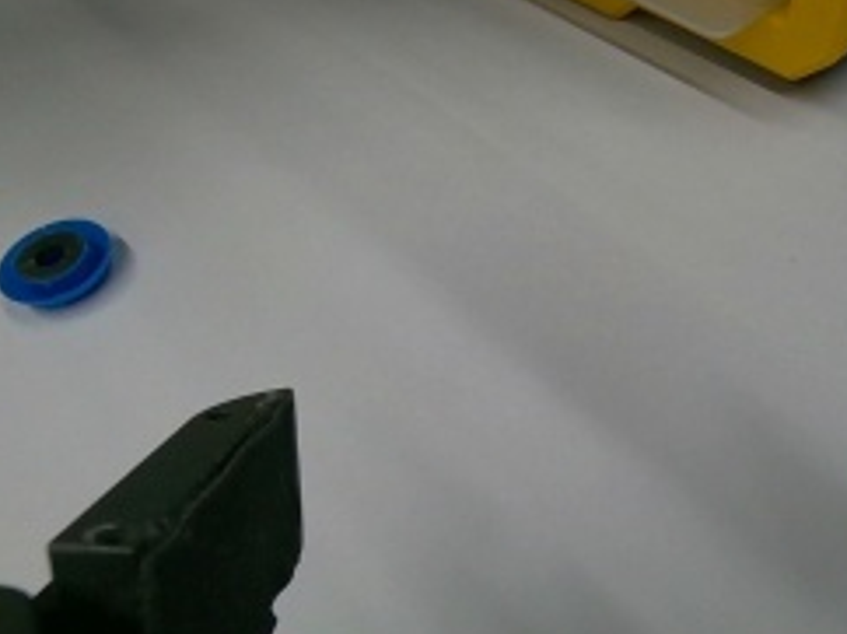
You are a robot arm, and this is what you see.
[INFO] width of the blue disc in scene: 28 millimeters
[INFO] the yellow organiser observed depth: 206 millimeters
